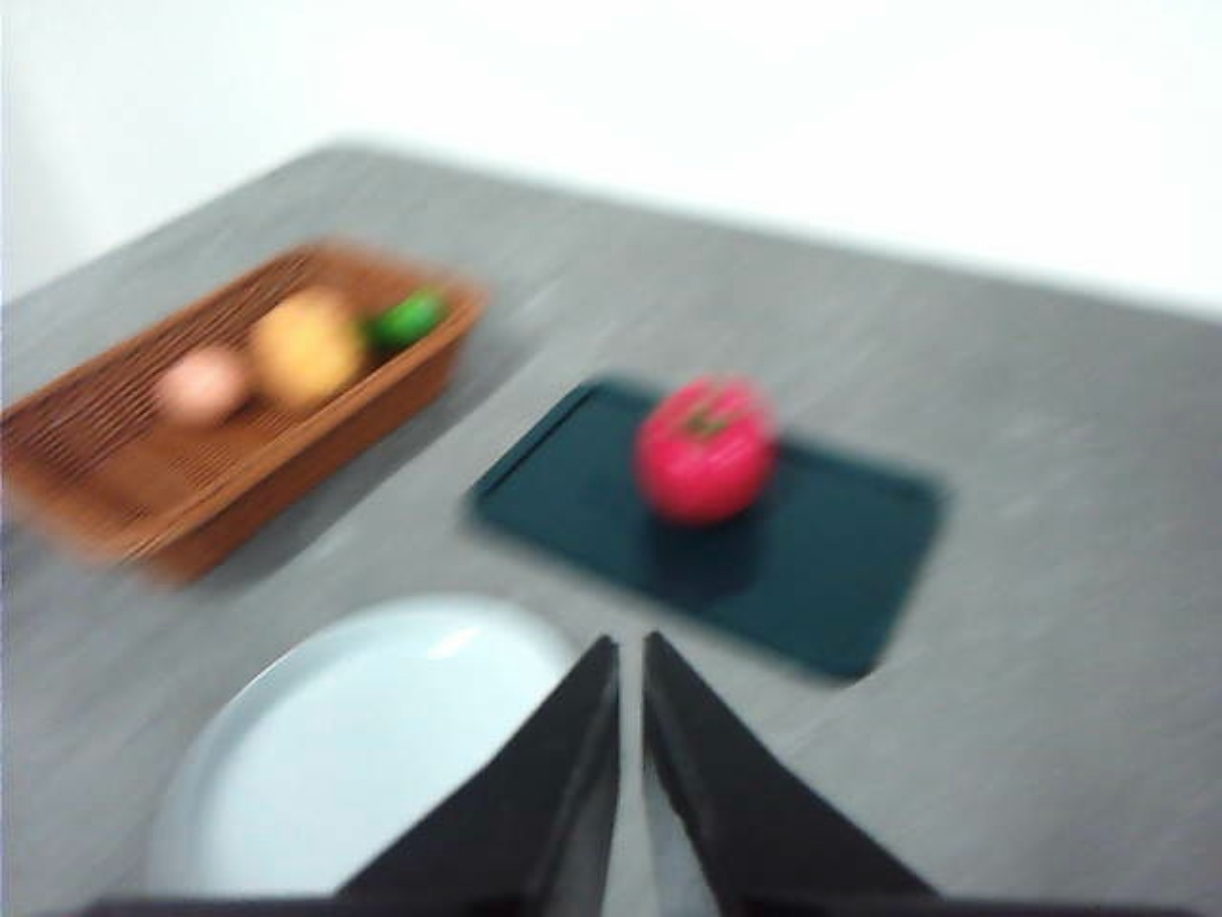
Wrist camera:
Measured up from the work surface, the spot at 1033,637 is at zero centimetres.
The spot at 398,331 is six centimetres above the work surface.
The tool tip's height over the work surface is twenty-seven centimetres.
